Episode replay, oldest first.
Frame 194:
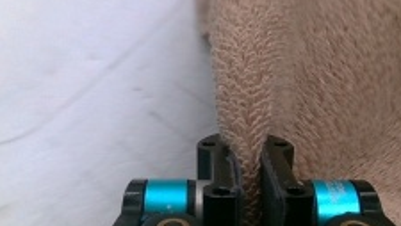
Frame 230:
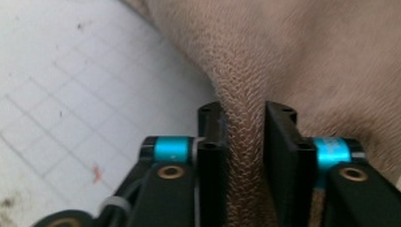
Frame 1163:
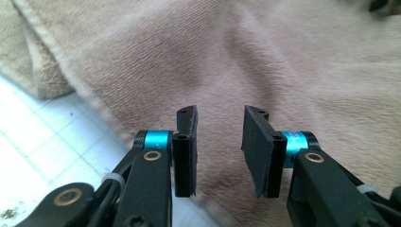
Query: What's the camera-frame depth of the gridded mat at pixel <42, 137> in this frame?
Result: 12.6 cm.
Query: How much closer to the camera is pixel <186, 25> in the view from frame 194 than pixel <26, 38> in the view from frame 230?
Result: 3.6 cm.
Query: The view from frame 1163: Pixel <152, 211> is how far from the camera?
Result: 4.9 cm.
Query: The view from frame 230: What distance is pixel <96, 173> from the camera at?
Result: 17.3 cm.
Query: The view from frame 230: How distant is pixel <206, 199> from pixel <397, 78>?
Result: 12.9 cm.
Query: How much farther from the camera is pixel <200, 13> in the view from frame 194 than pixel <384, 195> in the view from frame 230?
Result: 15.1 cm.
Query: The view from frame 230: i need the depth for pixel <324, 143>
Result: 8.1 cm.
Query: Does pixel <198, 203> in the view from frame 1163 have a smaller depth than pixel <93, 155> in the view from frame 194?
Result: Yes.
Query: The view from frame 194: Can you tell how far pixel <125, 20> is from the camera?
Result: 20.7 cm.
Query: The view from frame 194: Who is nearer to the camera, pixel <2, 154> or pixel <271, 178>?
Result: Pixel <271, 178>.
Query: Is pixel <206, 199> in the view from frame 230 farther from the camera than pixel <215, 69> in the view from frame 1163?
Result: No.
